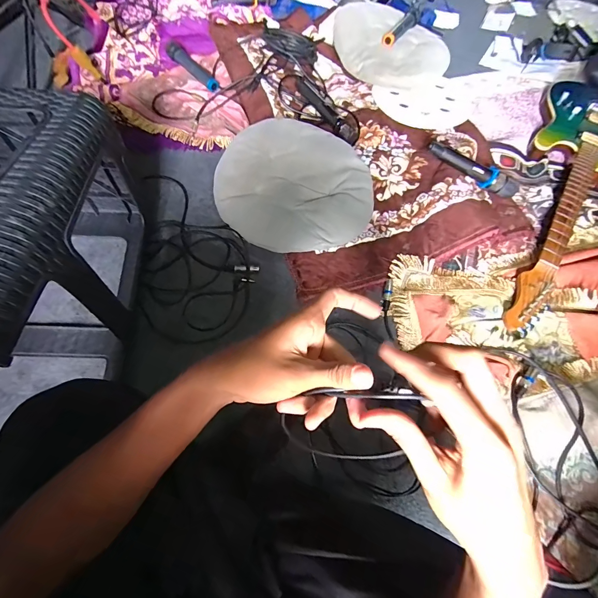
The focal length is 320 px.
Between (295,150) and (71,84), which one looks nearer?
(295,150)

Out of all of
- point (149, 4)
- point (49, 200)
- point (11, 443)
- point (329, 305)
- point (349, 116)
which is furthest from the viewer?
point (149, 4)

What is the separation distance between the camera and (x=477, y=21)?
1176 millimetres

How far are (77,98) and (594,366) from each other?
1.06 meters

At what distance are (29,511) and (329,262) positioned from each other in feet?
1.96

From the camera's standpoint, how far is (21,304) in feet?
1.09

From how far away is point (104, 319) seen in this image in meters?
0.50

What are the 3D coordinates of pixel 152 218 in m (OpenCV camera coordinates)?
(-0.347, -0.190, 0.748)

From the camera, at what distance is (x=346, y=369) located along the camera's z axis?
0.24 m

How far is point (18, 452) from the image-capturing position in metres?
0.35

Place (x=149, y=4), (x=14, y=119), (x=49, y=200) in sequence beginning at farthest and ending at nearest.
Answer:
(x=149, y=4), (x=14, y=119), (x=49, y=200)

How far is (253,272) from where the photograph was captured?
0.72 meters

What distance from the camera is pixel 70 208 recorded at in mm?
420

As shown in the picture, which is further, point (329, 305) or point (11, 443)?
point (11, 443)

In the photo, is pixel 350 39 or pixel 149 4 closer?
pixel 350 39

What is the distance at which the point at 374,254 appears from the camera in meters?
0.73

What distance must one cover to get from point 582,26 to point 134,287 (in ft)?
5.78

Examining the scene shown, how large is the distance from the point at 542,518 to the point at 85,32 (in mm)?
1714

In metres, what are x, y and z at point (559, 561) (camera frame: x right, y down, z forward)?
(0.418, 0.420, 0.508)

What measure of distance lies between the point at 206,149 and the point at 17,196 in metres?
0.57

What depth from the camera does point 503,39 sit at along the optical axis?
1.12 meters

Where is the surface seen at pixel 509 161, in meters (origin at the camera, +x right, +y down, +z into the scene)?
(0.570, -0.374, 0.858)

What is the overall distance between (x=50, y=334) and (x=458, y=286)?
2.794 feet
